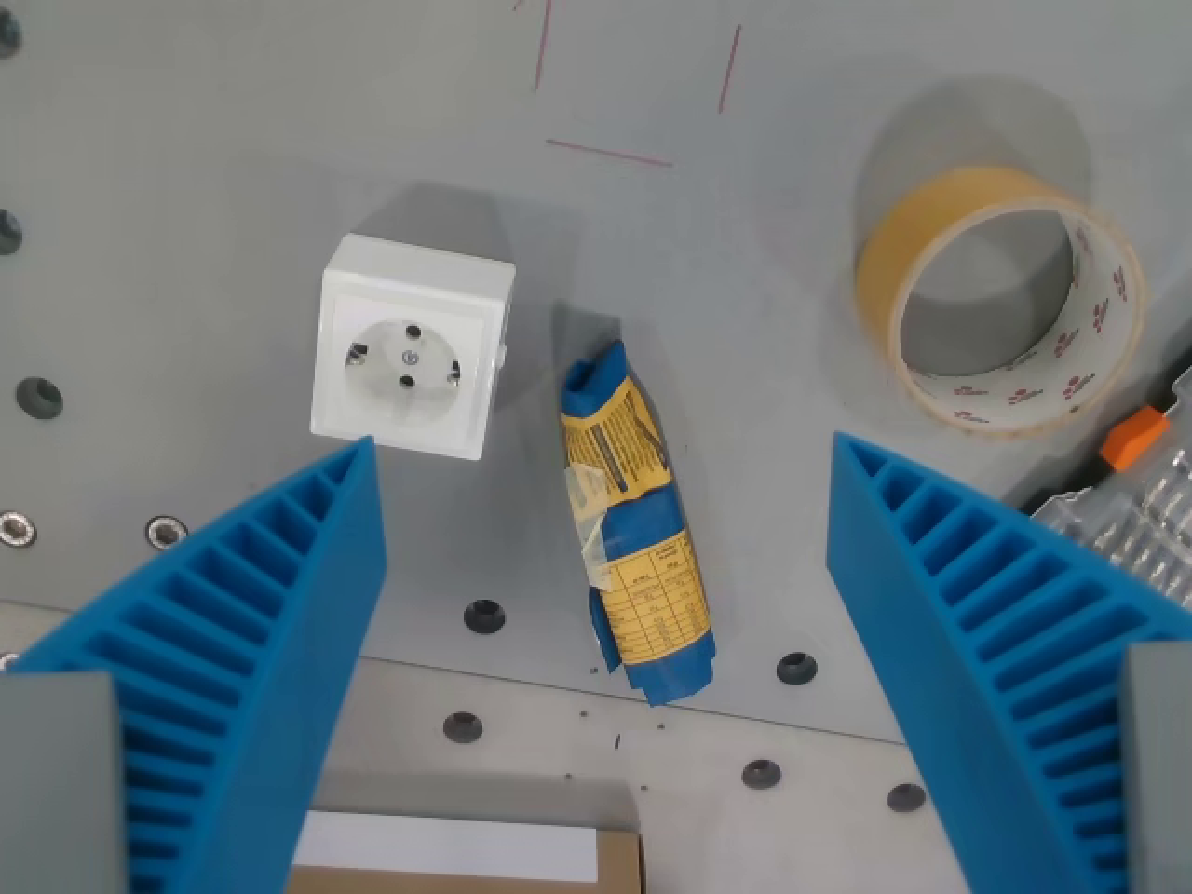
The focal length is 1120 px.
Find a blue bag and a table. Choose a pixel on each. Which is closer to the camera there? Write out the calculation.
Blue bag: pixel (637, 550), depth ≈ 44.3 cm
Table: pixel (189, 166), depth ≈ 40.1 cm
Comparison: 40.1 < 44.3
Closer: table
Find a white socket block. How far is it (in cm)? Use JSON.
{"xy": [412, 343], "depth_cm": 39.8}
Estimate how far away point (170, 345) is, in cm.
43.1
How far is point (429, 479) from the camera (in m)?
0.46
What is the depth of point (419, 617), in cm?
48.7
